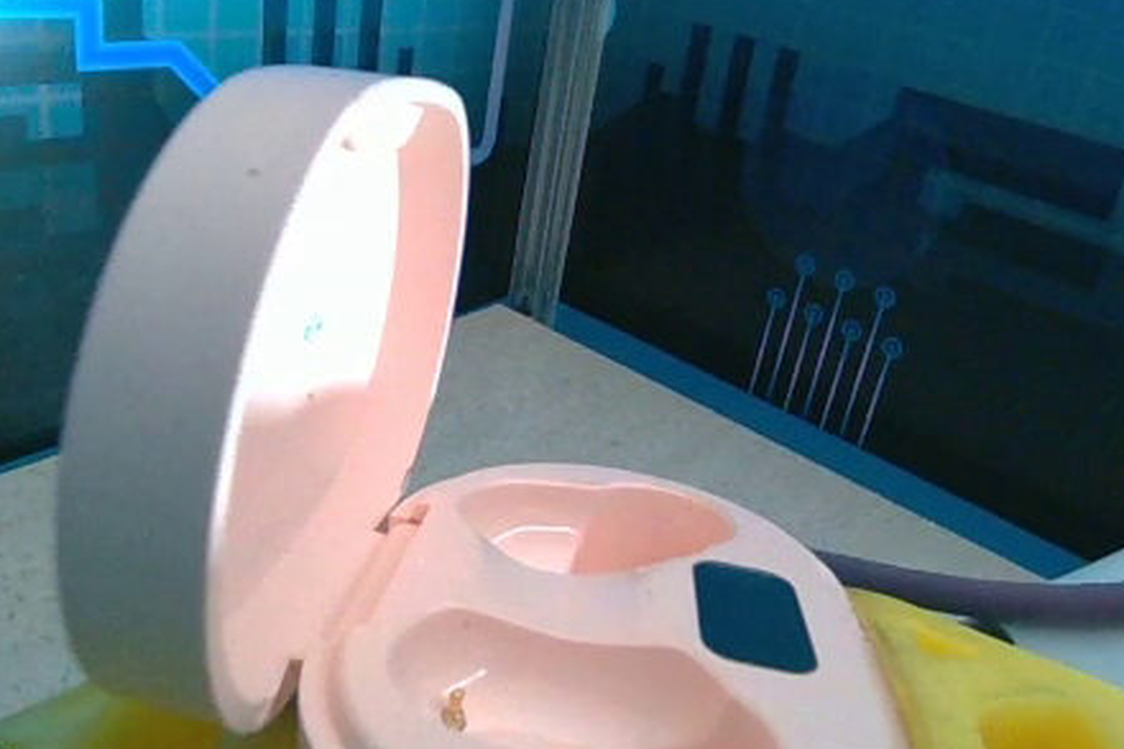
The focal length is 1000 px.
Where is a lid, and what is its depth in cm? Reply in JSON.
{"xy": [279, 463], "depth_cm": 7.6}
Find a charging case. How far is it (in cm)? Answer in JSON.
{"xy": [570, 681], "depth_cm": 6.7}
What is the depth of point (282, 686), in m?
0.06
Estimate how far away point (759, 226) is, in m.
0.87
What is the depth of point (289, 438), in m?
0.08
